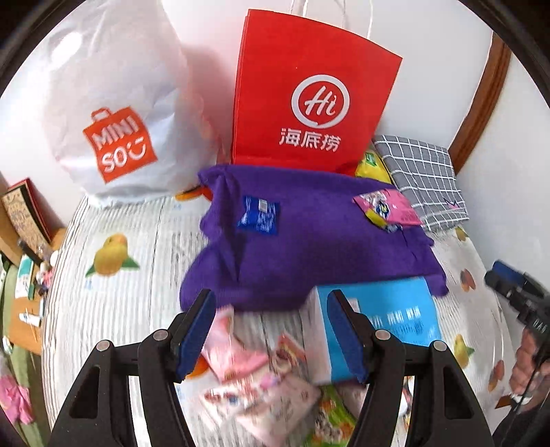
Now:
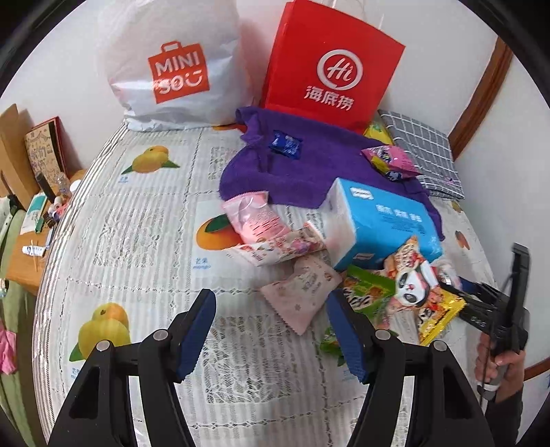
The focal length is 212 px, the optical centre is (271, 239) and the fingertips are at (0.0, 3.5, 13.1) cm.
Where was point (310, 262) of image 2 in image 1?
[283, 389]
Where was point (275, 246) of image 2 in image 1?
[241, 393]
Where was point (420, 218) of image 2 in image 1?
[418, 310]
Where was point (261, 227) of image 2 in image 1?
[228, 362]
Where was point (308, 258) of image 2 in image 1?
[282, 383]
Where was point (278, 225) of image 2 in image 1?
[245, 359]
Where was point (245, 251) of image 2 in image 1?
[211, 404]
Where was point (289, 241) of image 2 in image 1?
[257, 380]
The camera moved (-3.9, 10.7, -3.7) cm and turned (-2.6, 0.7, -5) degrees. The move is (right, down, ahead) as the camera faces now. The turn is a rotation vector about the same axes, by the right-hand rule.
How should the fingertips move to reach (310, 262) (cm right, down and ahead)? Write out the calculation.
Same point in image 1: (283, 389)
Lens distortion: too large to triangulate
Depth ≈ 20.1 cm
Right of the camera = (x - centre x) * depth / focal length = (310 - 271) * 20.1 / 212 = 3.7 cm
Down from the camera = (y - centre y) * depth / focal length = (262 - 239) * 20.1 / 212 = 2.2 cm
Offset = (right, down, depth) - fingertips = (3.7, 2.2, 20.1) - (0.0, 3.5, 13.1) = (3.7, -1.3, 7.0) cm
Between the fingers? no
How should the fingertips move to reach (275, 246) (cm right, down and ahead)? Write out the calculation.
Same point in image 1: (241, 393)
Lens distortion: too large to triangulate
Depth ≈ 18.0 cm
Right of the camera = (x - centre x) * depth / focal length = (275 - 271) * 18.0 / 212 = 0.3 cm
Down from the camera = (y - centre y) * depth / focal length = (246 - 239) * 18.0 / 212 = 0.6 cm
Offset = (right, down, depth) - fingertips = (0.3, 0.6, 18.0) - (0.0, 3.5, 13.1) = (0.3, -2.9, 4.9) cm
Between the fingers? no
